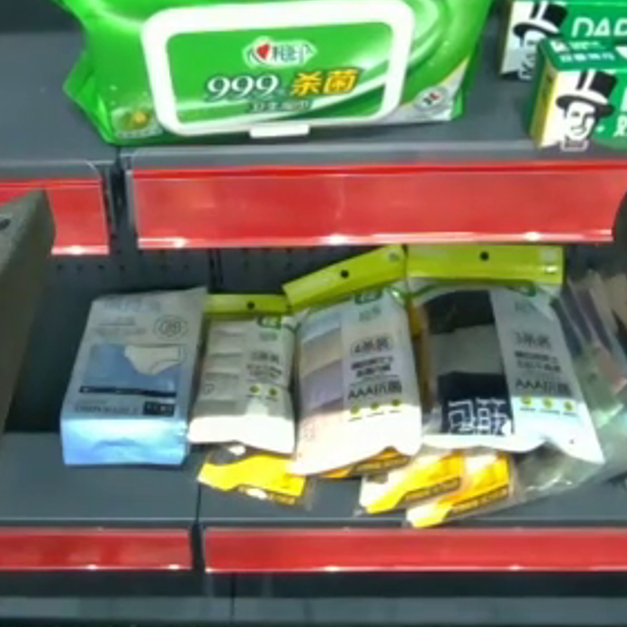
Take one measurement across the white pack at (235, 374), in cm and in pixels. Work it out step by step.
Actual span ≈ 9.0 cm
Edge pixels: (199, 374), (291, 374)
Span in pixels = 291 - 199 = 92 px
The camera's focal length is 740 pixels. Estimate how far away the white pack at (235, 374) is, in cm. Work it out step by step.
Distance = focal length × actual span / span in pixels = 740 × 9.0 / 92 = 72.4 cm
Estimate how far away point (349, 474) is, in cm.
66.3
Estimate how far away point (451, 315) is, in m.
0.694
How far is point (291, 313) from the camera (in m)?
0.780
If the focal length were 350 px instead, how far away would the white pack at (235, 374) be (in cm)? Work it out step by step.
Distance = focal length × actual span / span in pixels = 350 × 9.0 / 92 = 34.2 cm
